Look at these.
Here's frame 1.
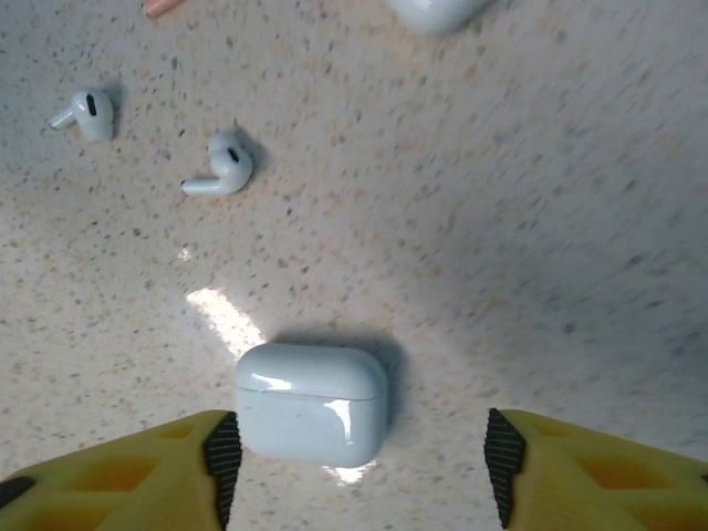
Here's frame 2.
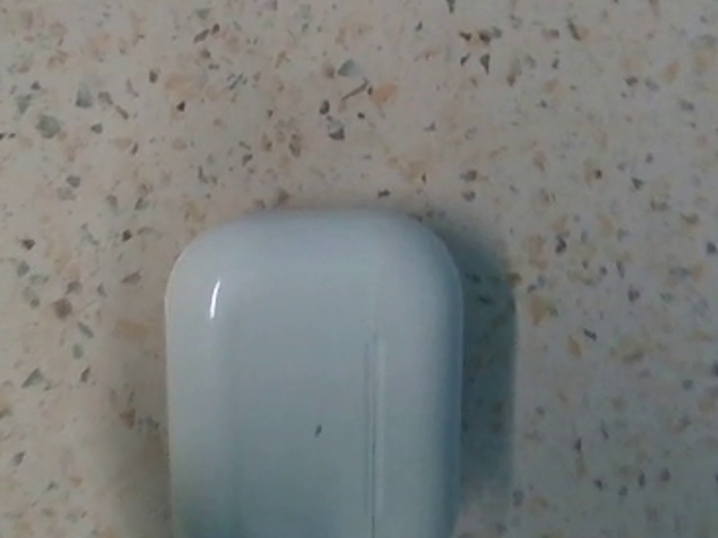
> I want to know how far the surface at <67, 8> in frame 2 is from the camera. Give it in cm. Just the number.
11.6
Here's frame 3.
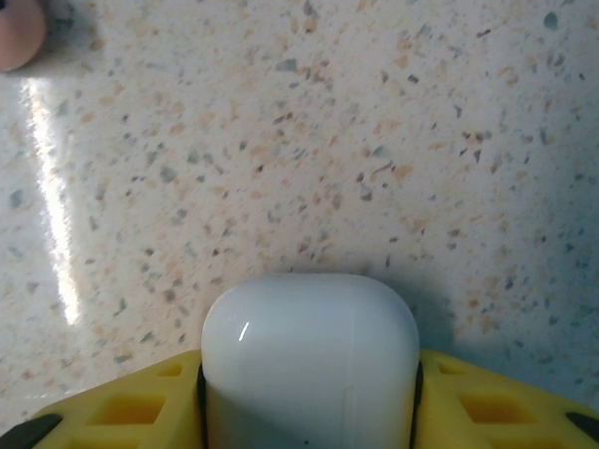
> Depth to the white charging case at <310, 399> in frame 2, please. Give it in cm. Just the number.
11.1
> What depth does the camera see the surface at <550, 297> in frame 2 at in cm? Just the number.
13.2
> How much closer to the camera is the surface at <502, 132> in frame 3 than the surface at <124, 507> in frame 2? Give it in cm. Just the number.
4.3
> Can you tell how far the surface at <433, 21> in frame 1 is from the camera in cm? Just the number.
14.6
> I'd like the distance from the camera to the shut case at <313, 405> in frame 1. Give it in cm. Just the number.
15.4
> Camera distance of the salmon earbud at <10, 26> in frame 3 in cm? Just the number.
7.1
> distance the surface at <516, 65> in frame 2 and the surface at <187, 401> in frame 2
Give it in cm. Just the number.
7.4
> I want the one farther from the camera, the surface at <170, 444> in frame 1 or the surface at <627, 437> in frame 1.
surface at <627, 437> in frame 1
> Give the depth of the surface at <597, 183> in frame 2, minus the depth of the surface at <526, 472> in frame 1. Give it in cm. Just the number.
5.7
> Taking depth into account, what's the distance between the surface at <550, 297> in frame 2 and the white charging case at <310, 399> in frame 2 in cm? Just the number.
4.7
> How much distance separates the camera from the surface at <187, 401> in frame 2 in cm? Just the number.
11.3
